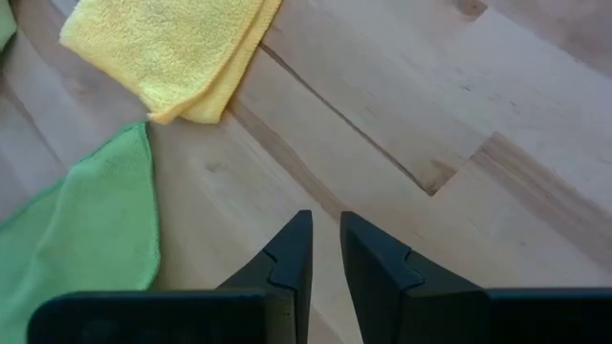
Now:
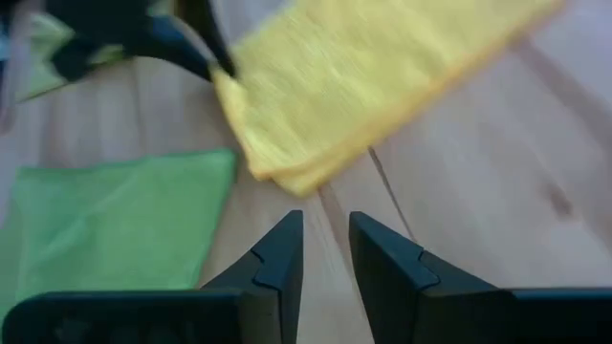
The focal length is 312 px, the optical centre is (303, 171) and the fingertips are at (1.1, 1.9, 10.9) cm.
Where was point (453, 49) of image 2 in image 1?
out of view
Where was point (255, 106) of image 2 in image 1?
[139, 55]
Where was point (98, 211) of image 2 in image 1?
[45, 245]
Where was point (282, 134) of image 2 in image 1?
[172, 68]
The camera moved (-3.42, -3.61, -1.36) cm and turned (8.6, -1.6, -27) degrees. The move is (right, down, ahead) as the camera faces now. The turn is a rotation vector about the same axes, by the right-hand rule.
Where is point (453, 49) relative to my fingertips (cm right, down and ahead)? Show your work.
Match in image 1: out of view, so can't triangulate
Depth by eye ≈ 22.6 cm
Right of the camera ≈ 11.0 cm
Down from the camera ≈ -9.0 cm
From the fingertips = (right, down, depth) − fingertips = (11.0, -9.0, 22.6) − (1.1, 1.9, 10.9) = (9.9, -10.9, 11.7) cm
Between the fingers? no
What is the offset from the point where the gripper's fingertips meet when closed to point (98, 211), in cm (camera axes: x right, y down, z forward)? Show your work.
Match in image 1: (45, 245)
Lens distortion: small
Corrected for the turn = (45, 245) rotated by (-8.6, 1.6, 27) degrees = (39, 167)
Parallax in x = 39 − 98 = -59 px
Pixels from centre = 39 − 303 = -264 px
Depth = (focal length × move right − pixels from centre × move ahead) ÷ parallax = (312 × (-3.42) − (-264) × (-1.36)) ÷ (-59) = (-1067.04 − 359.04) ÷ (-59) = -1426.08 ÷ (-59) = 24.2 cm
Right of the camera ≈ -16.2 cm
Down from the camera ≈ 3.2 cm
From the fingertips = (right, down, depth) − fingertips = (-16.2, 3.2, 24.2) − (1.1, 1.9, 10.9) = (-17.3, 1.3, 13.3) cm
Between the fingers? no
